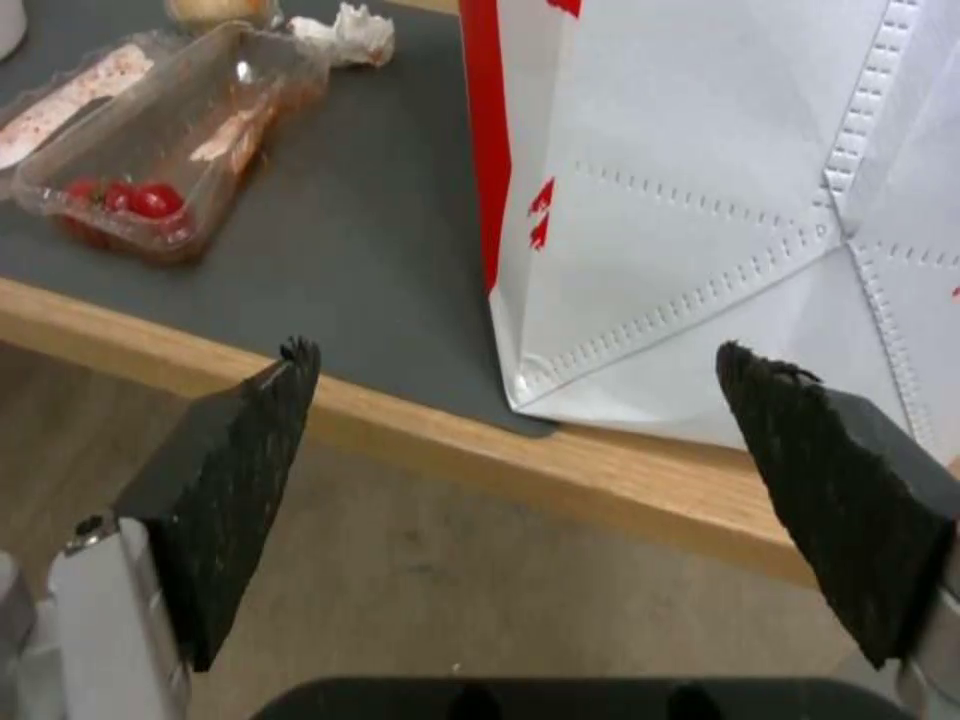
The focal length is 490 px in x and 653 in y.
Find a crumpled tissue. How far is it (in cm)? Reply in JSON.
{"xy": [346, 30], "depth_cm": 39.7}
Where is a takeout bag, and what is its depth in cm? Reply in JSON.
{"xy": [719, 200], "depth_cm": 16.5}
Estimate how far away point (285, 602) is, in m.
0.93
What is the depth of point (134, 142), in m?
0.32
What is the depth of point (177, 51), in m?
0.39
